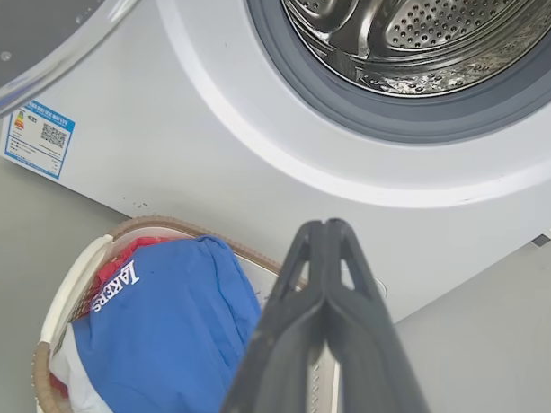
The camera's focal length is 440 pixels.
What's the distance to the spot at pixel [217, 303] from the camera position? I need it in centimeters. A rough figure will do. Spell it out.
Answer:
forty-eight centimetres
What's the range from the camera to the spot at pixel [338, 28]? I need it in centimeters. A rough figure will do. Spell it out.
Answer:
seventy-nine centimetres
Find the depth of the spot at pixel [174, 9]. I need it in centimeters. A rough figure will do. Spell it out.
Answer:
forty-three centimetres
